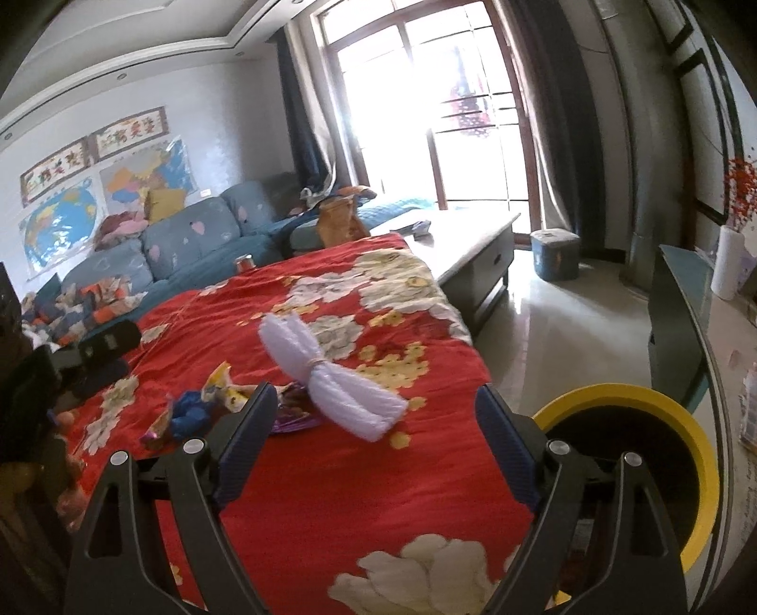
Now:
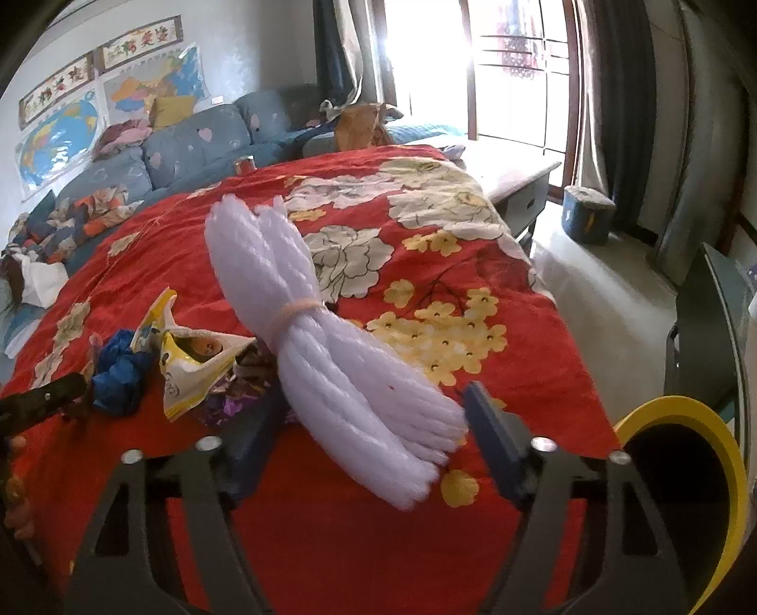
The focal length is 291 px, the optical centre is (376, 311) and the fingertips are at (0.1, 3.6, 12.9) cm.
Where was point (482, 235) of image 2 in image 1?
[419, 308]
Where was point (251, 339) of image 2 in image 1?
[285, 386]
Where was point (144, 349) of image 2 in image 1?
[210, 400]
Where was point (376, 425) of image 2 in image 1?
[358, 404]
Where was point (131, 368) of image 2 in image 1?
[203, 411]
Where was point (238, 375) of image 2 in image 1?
[282, 403]
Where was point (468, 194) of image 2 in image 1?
[415, 278]
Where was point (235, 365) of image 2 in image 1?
[281, 398]
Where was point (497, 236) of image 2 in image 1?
[430, 306]
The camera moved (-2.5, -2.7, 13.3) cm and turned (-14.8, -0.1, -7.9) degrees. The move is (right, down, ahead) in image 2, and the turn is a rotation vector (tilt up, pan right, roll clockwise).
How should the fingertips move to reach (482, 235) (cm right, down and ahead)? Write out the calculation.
Match in image 1: (419, 308)
Lens distortion: too large to triangulate
Estimated depth ≈ 22.5 cm
Right of the camera ≈ 8.8 cm
Down from the camera ≈ -6.3 cm
From the fingertips = (right, down, depth) - fingertips = (8.8, -6.3, 22.5) - (0.1, 3.6, 12.9) = (8.7, -9.9, 9.6) cm
Between the fingers? no
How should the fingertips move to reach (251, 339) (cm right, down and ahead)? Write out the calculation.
Match in image 1: (285, 386)
Lens distortion: too large to triangulate
Estimated depth ≈ 16.1 cm
Right of the camera ≈ -7.4 cm
Down from the camera ≈ 1.6 cm
From the fingertips = (right, down, depth) - fingertips = (-7.4, 1.6, 16.1) - (0.1, 3.6, 12.9) = (-7.5, -2.0, 3.2) cm
Between the fingers? no
